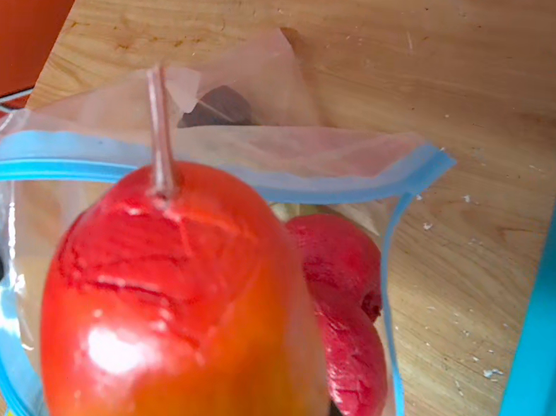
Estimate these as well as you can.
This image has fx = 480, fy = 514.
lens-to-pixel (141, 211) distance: 67 millimetres.
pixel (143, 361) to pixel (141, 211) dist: 19 millimetres.
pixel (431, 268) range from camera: 319 millimetres.
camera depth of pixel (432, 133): 335 millimetres.
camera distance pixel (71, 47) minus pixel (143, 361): 427 millimetres.
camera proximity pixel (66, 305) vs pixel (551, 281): Pixel (66, 305).
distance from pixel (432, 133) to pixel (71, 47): 387 millimetres.
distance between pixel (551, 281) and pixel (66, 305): 187 millimetres.
